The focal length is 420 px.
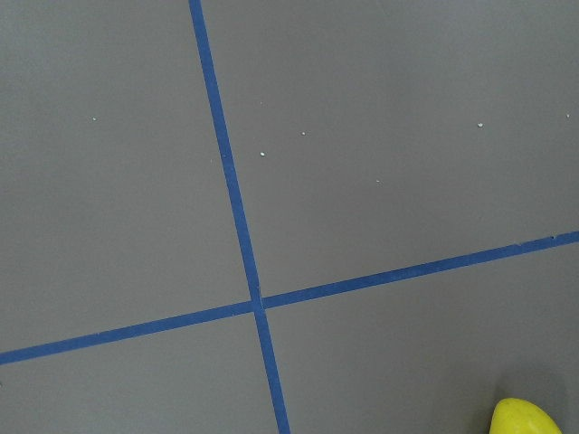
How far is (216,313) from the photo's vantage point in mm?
366

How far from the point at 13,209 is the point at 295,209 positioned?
24.3 cm

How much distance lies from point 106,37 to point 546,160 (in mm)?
397

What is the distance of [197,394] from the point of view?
36.8 cm

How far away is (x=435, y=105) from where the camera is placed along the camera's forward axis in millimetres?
365

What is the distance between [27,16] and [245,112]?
0.203 metres

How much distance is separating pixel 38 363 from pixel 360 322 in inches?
11.16

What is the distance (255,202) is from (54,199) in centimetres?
17.3

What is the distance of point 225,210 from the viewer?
0.364 meters

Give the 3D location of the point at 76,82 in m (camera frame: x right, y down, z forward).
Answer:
(-0.182, -0.117, 0.359)

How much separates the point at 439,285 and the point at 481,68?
0.193 meters

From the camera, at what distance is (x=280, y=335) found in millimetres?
368

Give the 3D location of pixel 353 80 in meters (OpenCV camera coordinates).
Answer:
(0.055, -0.119, 0.363)

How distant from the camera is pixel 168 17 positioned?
35.9 centimetres

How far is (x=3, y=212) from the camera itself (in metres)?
0.361

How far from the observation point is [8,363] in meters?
0.364

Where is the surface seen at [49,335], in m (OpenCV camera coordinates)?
(-0.209, 0.102, 0.364)

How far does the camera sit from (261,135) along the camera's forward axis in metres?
0.363
